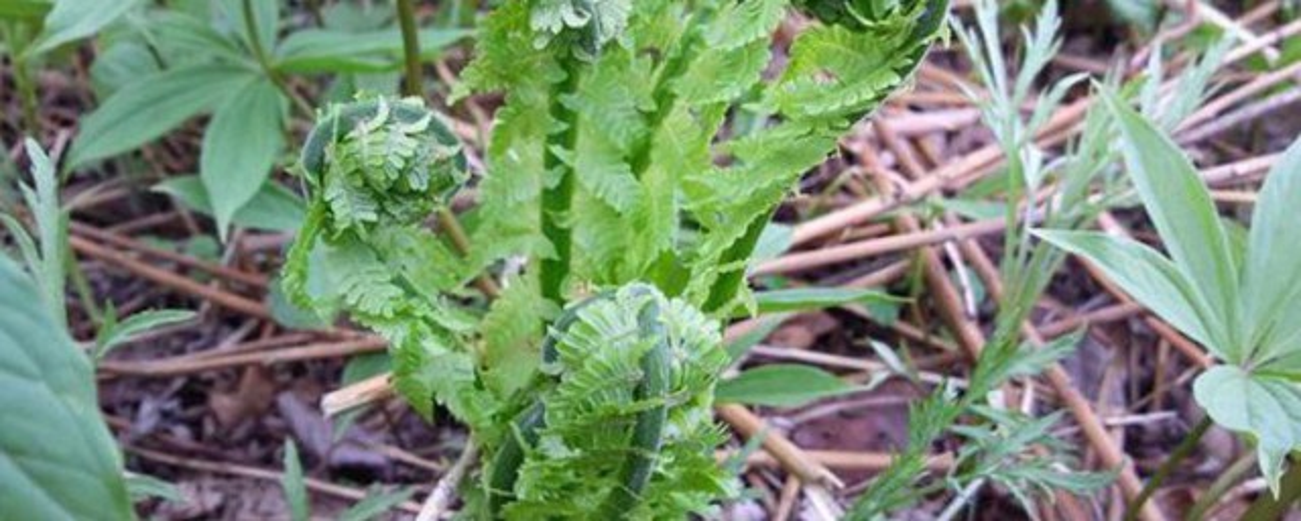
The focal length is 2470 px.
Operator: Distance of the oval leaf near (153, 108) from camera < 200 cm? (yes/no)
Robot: Yes.
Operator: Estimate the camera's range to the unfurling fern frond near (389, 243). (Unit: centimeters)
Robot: 64.3 cm, roughly.
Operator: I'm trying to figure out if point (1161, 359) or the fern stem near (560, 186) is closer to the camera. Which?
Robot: The fern stem near (560, 186) sits closer.
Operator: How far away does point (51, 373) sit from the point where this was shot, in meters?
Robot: Looks like 0.502 m.
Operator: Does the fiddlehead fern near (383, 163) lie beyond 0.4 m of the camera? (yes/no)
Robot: Yes.
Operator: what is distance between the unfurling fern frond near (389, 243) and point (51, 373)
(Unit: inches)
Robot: It comes to 6.0 in.
